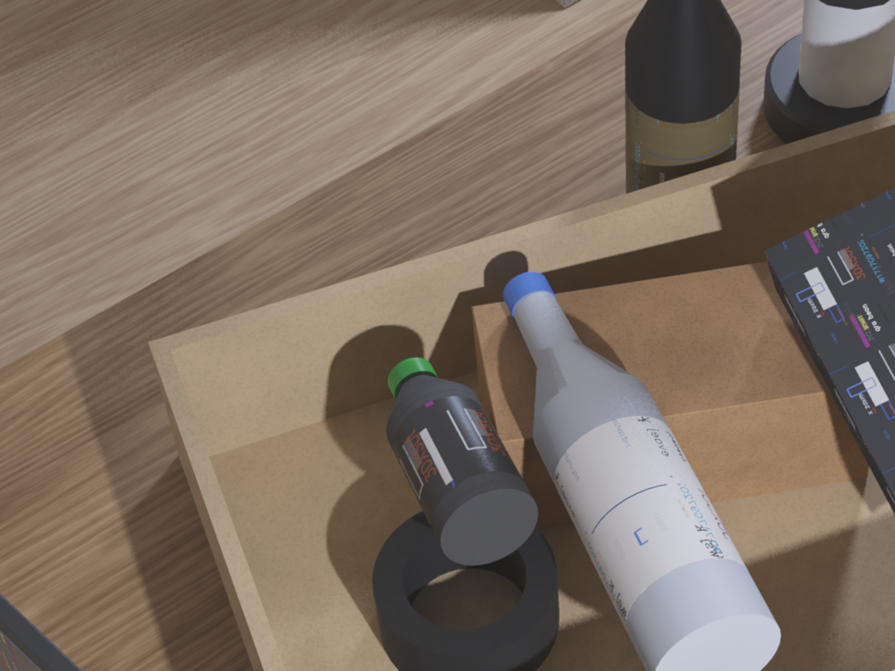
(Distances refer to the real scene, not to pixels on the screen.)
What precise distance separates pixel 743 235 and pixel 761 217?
0.018 metres

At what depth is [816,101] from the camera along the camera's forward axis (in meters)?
1.615

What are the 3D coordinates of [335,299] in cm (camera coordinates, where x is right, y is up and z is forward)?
(-7.2, 2.3, 141.1)

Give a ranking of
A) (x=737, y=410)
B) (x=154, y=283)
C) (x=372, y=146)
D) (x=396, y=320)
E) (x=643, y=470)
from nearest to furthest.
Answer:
(x=643, y=470) → (x=737, y=410) → (x=396, y=320) → (x=154, y=283) → (x=372, y=146)

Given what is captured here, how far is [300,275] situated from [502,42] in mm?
1359

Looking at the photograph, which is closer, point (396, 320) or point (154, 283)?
point (396, 320)

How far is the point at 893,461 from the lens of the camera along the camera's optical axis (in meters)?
1.277

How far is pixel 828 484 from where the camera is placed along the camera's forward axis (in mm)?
1434

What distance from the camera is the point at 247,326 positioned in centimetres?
140.1

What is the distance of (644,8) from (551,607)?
391mm

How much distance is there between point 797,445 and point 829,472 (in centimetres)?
4.2

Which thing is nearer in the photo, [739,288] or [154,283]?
[739,288]

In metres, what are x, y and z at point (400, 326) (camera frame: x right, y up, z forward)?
(-0.031, 0.006, 1.452)

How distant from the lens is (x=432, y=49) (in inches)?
113.80

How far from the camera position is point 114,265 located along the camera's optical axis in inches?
105.63

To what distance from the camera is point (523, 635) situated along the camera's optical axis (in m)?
1.321

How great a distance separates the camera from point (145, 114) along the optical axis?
2848mm
